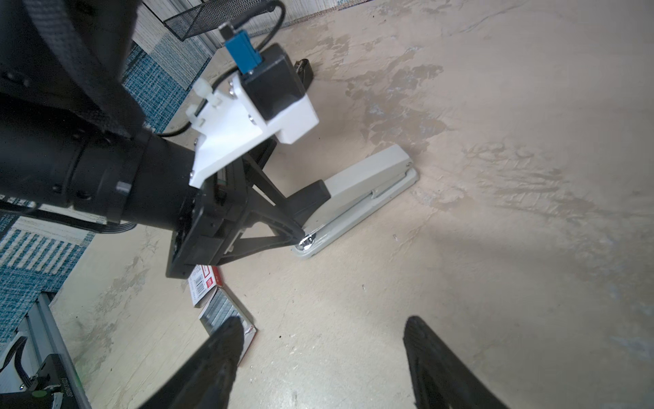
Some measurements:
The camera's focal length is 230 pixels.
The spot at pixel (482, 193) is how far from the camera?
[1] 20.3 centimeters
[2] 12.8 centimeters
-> [1] 20.3 centimeters
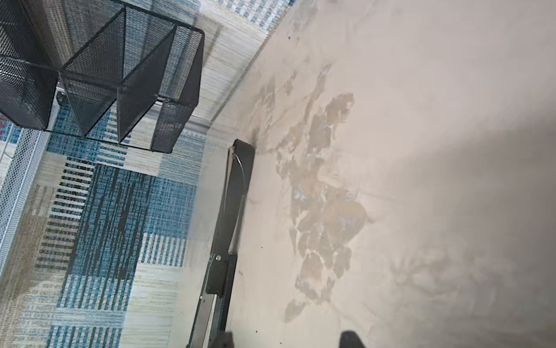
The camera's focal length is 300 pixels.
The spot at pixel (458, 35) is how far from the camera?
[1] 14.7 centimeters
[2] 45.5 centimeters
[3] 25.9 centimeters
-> [1] 14.7 centimeters
